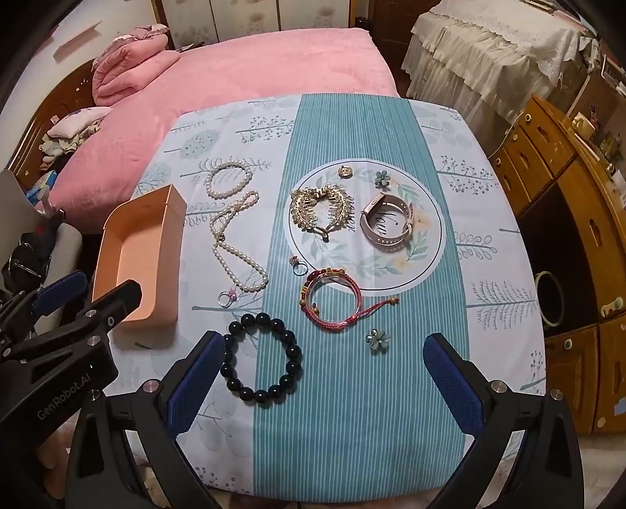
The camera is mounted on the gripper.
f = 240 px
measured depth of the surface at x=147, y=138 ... 60 cm.
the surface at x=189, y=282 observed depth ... 26 cm.
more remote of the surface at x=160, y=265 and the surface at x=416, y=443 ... The surface at x=160, y=265.
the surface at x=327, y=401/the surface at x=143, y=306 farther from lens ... The surface at x=143, y=306.
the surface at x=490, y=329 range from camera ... 23 cm.
